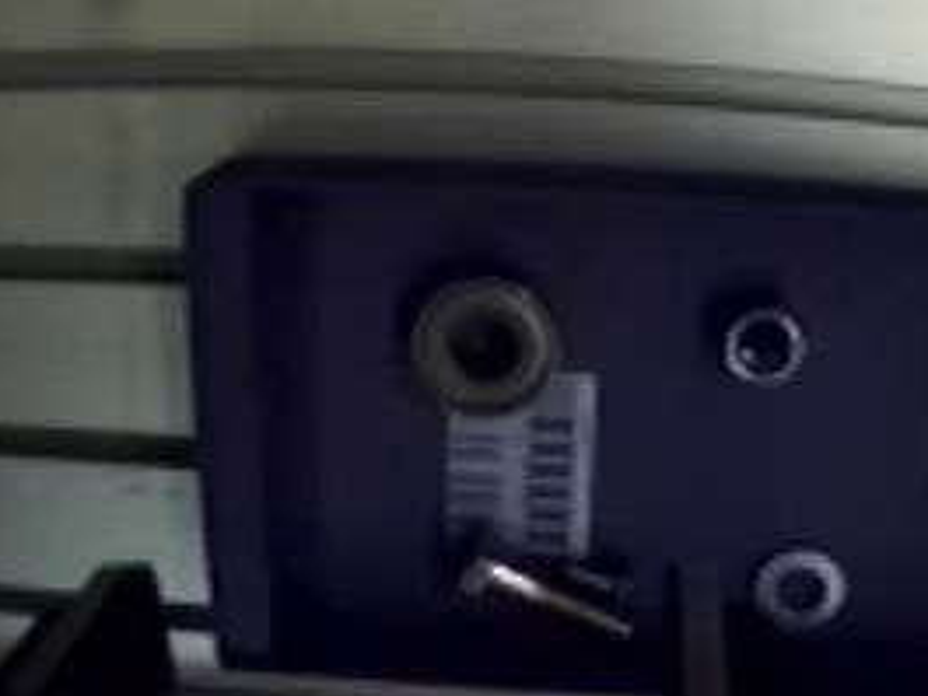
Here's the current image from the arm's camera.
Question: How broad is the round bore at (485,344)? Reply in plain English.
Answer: Probably around 1.3 in.

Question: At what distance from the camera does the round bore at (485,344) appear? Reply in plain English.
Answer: About 12.4 in from the camera.

